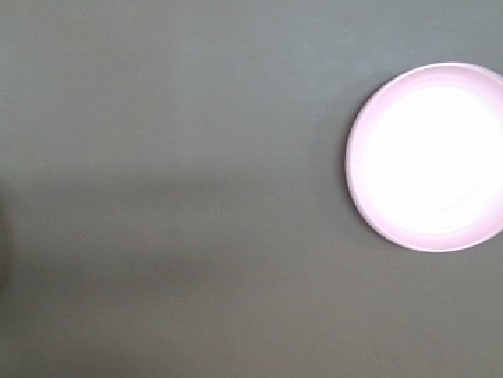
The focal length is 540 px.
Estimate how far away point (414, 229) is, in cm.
57.7
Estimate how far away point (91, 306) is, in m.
0.625
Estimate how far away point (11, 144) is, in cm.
59.4
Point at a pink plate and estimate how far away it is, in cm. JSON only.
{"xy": [445, 144], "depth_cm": 56.4}
